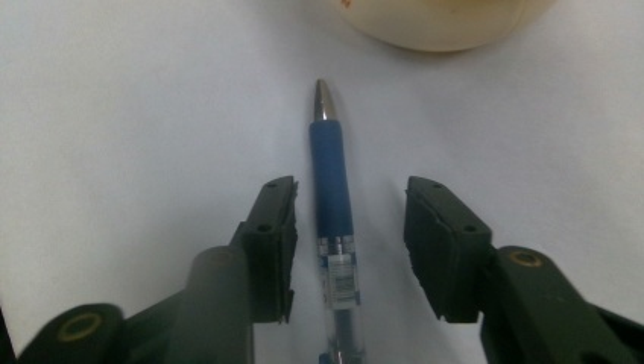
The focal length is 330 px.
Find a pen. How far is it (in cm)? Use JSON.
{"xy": [336, 247], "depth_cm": 10.3}
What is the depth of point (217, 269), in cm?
6.2
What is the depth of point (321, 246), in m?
0.106
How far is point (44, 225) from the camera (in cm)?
11.3
